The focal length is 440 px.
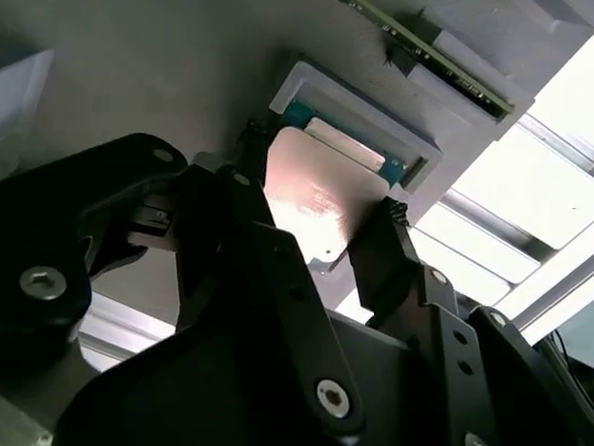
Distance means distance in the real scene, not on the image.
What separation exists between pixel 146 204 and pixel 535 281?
176mm

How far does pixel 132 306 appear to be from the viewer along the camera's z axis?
199 mm

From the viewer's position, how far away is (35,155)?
0.509ft

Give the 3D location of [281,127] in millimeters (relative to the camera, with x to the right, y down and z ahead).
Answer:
(-5, -30, 136)

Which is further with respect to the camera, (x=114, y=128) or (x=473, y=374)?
(x=114, y=128)

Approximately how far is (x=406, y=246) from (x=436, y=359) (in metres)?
0.052

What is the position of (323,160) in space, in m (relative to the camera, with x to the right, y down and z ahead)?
(0.008, -0.020, 0.139)

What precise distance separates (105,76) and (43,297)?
0.102 m

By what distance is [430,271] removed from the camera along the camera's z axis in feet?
0.400

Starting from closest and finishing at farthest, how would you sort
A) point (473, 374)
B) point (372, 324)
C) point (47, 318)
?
point (47, 318), point (473, 374), point (372, 324)

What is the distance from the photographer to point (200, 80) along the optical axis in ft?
0.463

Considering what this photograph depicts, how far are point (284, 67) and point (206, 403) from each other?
0.105 m

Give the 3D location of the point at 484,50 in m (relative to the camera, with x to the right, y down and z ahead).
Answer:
(0.058, -0.054, 0.136)

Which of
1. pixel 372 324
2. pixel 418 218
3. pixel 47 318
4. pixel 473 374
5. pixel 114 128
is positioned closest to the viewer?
pixel 47 318

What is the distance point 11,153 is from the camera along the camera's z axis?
0.507 ft

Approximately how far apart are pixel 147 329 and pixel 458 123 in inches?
6.65

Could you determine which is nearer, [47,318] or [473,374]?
[47,318]

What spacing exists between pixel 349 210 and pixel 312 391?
0.092m

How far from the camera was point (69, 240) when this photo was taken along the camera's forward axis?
0.237ft

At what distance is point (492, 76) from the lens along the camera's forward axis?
119mm

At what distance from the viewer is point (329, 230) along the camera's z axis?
15.1 cm

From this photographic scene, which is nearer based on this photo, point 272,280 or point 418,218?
point 272,280

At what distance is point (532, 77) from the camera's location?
0.463ft
